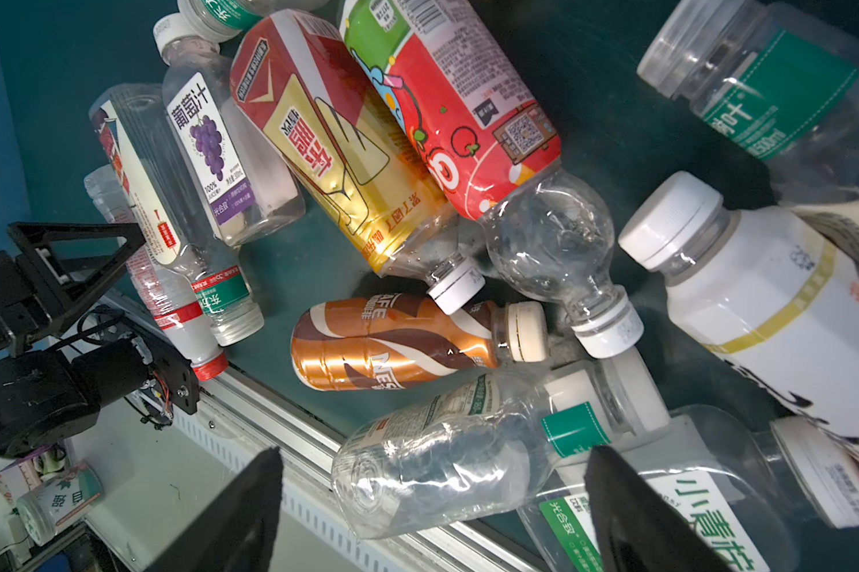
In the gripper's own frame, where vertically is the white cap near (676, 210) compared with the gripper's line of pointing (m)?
Nudge it 0.035 metres up.
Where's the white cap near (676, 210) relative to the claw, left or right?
Right, judging by the image.
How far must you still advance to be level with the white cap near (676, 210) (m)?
0.086 metres from the fingertips.
